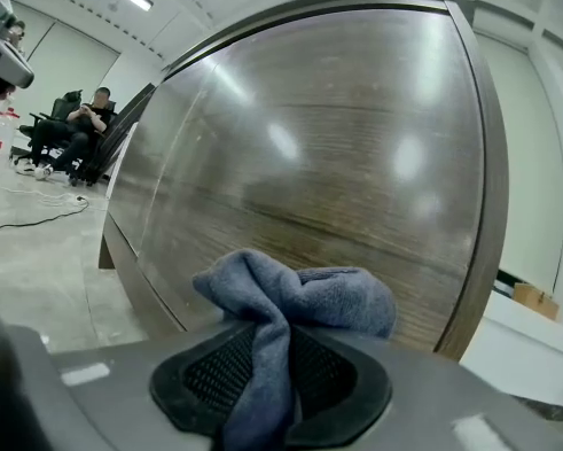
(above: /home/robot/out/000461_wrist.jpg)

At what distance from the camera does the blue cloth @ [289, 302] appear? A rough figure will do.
9 cm
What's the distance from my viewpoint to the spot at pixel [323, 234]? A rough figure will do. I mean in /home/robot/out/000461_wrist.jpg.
10 cm
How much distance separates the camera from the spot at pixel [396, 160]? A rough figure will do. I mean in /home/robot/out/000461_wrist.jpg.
9 cm
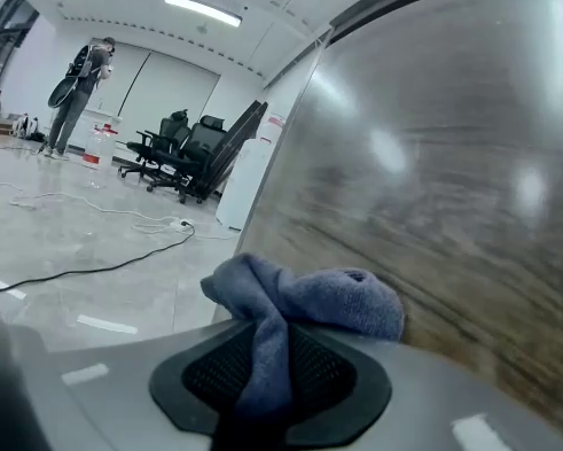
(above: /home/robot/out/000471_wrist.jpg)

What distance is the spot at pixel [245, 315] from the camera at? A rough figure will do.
10 cm
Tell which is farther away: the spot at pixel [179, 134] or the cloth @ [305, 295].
The spot at pixel [179, 134]
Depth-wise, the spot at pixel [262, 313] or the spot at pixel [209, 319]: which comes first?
The spot at pixel [262, 313]
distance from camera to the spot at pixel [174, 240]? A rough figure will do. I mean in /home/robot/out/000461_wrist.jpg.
17 cm
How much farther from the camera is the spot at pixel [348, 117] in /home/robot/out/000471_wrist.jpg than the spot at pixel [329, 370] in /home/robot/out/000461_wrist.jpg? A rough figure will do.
6 cm
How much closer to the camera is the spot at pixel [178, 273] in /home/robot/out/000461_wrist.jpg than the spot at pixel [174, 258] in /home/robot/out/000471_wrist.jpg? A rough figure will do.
52 cm
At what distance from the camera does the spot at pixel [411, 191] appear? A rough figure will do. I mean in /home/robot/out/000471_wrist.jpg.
7 cm
